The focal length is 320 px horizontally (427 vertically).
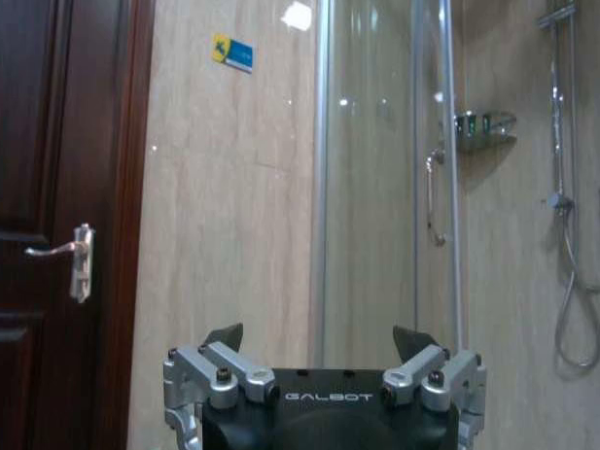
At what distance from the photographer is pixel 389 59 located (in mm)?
847

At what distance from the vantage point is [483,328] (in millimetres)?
1339

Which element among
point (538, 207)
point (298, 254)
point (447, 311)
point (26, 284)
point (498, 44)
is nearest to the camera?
point (447, 311)

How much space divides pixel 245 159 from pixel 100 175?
380 mm

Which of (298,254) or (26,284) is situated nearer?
(26,284)

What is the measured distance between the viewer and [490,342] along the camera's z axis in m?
1.310

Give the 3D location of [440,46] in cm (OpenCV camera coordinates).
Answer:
(31.9, -30.6, 72.6)

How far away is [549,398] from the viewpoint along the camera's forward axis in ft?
3.686

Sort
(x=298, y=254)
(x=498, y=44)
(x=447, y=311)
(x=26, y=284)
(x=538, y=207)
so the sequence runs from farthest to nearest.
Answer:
(x=498, y=44)
(x=538, y=207)
(x=298, y=254)
(x=26, y=284)
(x=447, y=311)

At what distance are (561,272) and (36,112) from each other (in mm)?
1661

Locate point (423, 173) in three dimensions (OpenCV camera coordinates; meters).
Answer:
(0.272, -0.085, 0.702)

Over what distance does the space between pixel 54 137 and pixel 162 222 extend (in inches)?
11.94

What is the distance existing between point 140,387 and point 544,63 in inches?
63.70

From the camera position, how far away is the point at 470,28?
153.2 cm

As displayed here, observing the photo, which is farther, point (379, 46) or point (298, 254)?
point (298, 254)

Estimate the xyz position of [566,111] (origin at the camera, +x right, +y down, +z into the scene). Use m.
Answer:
(0.979, -0.314, 1.165)

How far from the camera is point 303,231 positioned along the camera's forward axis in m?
1.015

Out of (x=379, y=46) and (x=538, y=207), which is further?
(x=538, y=207)

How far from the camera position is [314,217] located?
102.2 cm

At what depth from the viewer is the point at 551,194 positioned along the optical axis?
1132mm

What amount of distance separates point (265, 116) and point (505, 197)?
1.041 m

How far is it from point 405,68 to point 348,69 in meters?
0.284

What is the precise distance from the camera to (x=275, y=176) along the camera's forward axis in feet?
3.223
